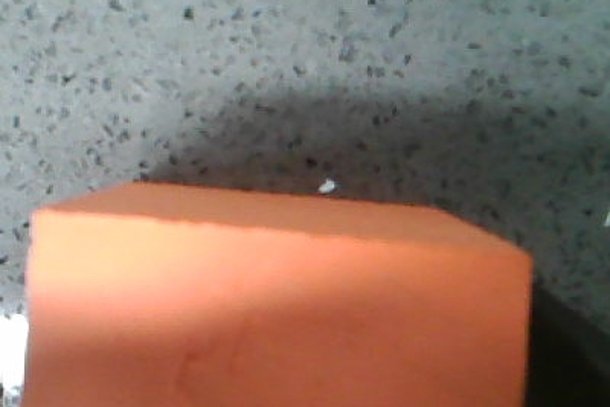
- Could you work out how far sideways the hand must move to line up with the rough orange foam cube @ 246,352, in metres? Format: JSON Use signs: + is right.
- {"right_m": -0.002}
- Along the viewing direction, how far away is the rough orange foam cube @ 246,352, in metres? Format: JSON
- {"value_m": 0.091}
